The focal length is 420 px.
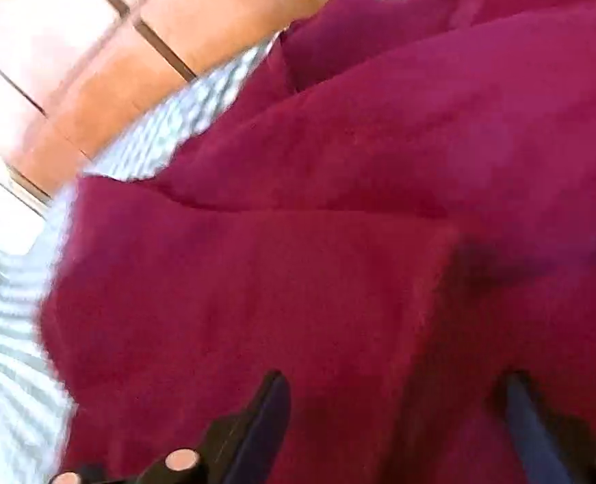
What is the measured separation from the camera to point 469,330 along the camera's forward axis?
116mm

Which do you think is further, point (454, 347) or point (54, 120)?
point (54, 120)

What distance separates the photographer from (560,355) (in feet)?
0.312

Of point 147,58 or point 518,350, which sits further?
point 147,58

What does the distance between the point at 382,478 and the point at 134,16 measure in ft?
1.981

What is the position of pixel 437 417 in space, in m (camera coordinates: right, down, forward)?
(0.039, 0.051, 0.107)

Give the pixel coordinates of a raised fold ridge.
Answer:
(406, 341)

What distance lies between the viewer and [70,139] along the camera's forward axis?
77.9cm

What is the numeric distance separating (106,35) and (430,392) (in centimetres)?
64.5

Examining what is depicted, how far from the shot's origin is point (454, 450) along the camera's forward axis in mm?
100

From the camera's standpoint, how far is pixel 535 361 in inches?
3.90

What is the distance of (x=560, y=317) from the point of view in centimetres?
10.1

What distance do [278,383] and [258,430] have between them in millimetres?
19

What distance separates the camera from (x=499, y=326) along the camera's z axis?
0.365 feet

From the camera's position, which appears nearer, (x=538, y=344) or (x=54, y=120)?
(x=538, y=344)

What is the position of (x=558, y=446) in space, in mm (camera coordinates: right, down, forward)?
(52, 42, 66)

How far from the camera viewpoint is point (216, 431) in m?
0.092

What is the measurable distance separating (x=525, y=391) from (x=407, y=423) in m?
0.038
